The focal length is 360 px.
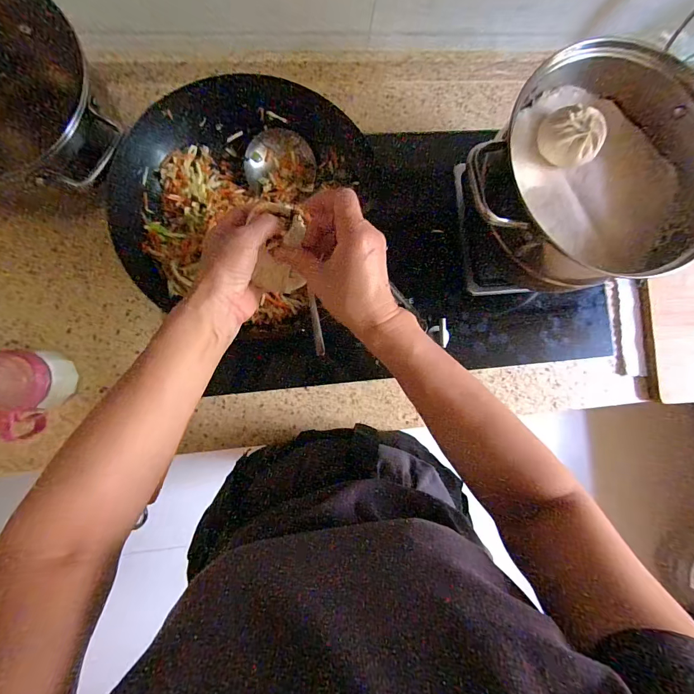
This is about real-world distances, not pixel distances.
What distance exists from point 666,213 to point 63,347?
2.812ft

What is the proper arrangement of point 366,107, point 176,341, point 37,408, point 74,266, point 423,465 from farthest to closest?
1. point 366,107
2. point 74,266
3. point 37,408
4. point 423,465
5. point 176,341

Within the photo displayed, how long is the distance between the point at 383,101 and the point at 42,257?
1.923ft

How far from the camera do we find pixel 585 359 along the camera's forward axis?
61.6 centimetres

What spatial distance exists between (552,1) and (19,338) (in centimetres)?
93.3

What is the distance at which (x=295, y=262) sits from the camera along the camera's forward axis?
0.369 metres

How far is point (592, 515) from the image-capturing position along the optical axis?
27.3cm

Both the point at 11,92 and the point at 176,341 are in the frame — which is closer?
the point at 176,341

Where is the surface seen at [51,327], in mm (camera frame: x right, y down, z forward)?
(-446, -30, 549)

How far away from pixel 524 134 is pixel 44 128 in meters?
0.613

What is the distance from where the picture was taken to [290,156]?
1.636ft

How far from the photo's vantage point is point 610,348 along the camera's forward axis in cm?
62.1

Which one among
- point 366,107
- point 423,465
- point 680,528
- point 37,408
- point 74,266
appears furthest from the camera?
point 680,528

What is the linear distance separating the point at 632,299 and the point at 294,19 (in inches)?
27.23

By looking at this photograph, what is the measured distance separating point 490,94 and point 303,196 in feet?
1.304

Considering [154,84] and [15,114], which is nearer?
[15,114]

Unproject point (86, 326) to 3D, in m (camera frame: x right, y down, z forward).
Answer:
(-0.392, -0.031, 0.549)

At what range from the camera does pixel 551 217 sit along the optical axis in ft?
1.570

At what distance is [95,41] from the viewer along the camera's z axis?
0.493 metres

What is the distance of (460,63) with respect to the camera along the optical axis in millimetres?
596

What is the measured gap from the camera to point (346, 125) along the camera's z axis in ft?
1.559

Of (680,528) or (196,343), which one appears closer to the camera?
(196,343)

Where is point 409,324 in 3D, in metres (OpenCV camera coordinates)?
(0.058, -0.021, 0.337)
